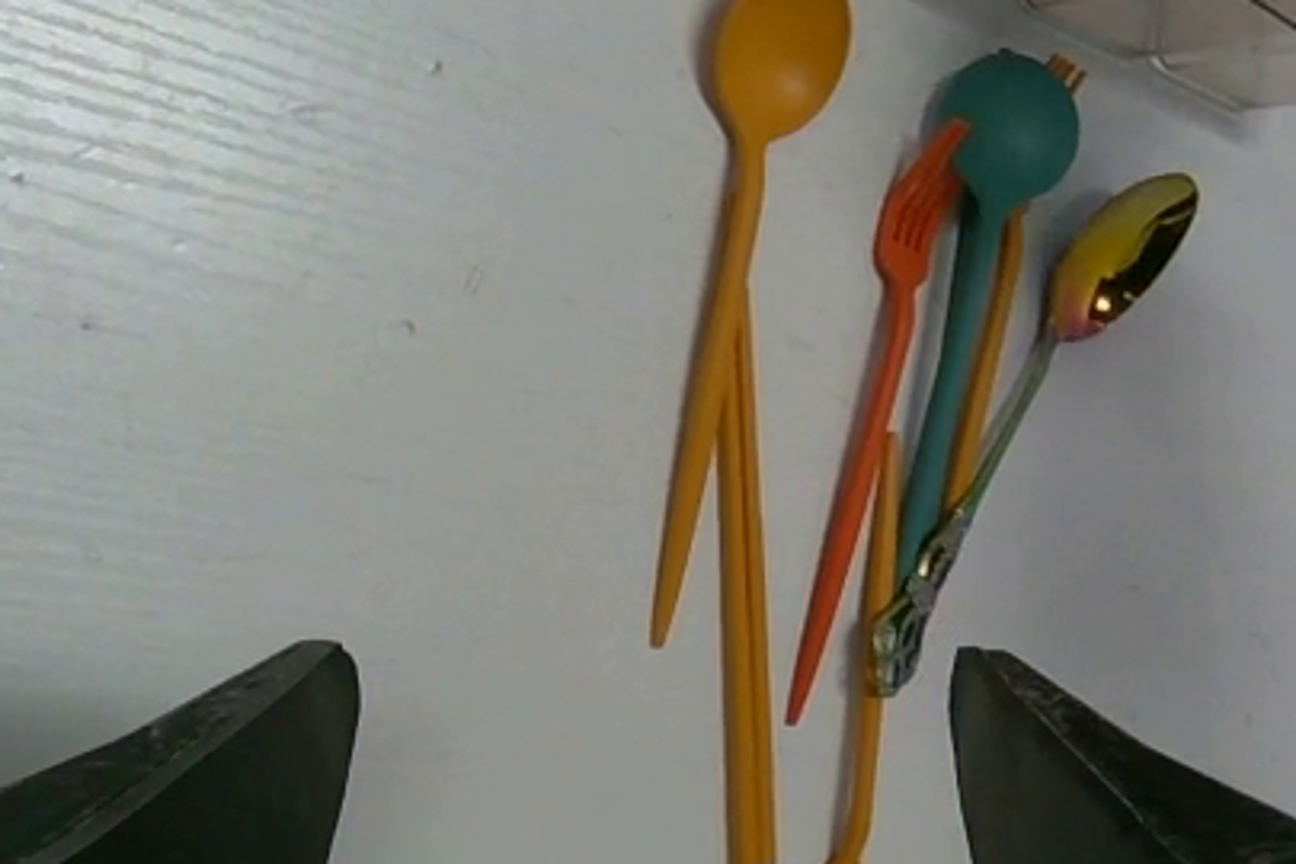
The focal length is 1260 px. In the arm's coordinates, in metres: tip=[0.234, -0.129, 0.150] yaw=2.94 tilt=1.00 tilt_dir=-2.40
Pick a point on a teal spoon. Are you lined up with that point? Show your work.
Teal spoon: at (1019, 107)
Spot straight below the gripper: (208, 547)
Gap right in the image ≈ 0.222 m
Gap up in the image ≈ 0.108 m
Image right, in the arm's axes = (cos(yaw), sin(yaw)) = (cos(2.94), sin(2.94)) = (-0.980, 0.200)
Image up, in the arm's axes = (-sin(yaw), cos(yaw)) = (-0.200, -0.980)
Move = gap right × image right + gap up × image up = 0.222 × (-0.980, 0.200) + 0.108 × (-0.200, -0.980) = (-0.239, -0.061) m
New position = tip + move = (0.234, -0.129) + (-0.239, -0.061) = (-0.005, -0.190) m
Distance to move = √((-0.239)² + (-0.061)²) = 0.247 m
Lined up (within 0.02 m)? 0.247 ≥ 0.02, so no
